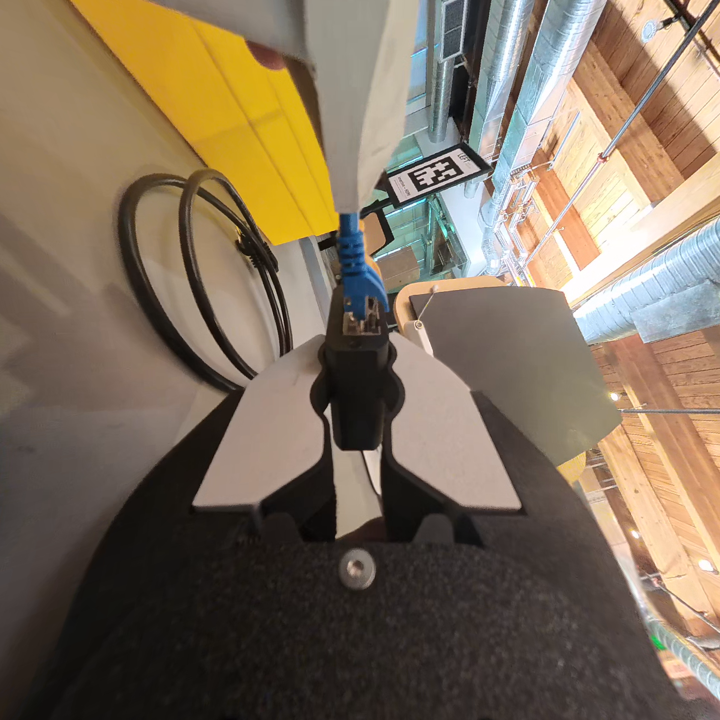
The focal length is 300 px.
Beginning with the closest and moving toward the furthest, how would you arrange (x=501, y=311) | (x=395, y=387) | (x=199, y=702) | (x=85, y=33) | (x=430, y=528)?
(x=199, y=702) → (x=430, y=528) → (x=395, y=387) → (x=85, y=33) → (x=501, y=311)

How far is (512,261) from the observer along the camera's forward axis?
4.886 meters

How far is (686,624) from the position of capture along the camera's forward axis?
155.42 inches

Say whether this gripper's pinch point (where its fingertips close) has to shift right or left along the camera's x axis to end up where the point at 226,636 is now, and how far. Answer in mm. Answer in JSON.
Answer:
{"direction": "left", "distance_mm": 18}

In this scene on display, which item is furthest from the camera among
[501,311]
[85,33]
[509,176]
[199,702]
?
[509,176]

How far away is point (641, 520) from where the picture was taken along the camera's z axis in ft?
14.022

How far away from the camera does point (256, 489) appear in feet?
0.214

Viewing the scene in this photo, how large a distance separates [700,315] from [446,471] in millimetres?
2798

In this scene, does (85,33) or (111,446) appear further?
(85,33)

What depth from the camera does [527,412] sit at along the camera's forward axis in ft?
1.464

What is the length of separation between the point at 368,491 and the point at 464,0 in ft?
18.822

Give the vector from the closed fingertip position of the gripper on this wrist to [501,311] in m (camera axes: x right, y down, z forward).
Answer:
(0.237, -0.071, 0.359)

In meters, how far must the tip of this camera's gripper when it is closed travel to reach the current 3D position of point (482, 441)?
0.080

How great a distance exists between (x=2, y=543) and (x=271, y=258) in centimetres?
24.9

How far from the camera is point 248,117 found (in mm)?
217

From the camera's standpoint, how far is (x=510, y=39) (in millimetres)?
3012

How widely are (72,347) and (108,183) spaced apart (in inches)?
3.52

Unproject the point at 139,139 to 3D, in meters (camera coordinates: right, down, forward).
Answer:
(-0.126, -0.126, 0.173)

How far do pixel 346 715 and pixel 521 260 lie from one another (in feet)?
18.800

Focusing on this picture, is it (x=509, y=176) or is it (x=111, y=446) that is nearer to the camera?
(x=111, y=446)

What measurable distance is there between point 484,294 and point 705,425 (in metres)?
4.396

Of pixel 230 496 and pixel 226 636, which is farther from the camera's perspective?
pixel 230 496

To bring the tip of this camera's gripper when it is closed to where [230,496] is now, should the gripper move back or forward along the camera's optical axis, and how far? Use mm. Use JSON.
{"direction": "back", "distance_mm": 80}

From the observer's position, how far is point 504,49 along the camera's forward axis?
3.105 m

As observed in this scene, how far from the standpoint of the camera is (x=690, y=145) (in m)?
2.422

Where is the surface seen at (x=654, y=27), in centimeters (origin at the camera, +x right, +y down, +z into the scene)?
(211.0, -238.7, 216.7)

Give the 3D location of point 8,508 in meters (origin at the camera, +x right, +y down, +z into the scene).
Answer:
(-0.084, 0.036, 0.072)
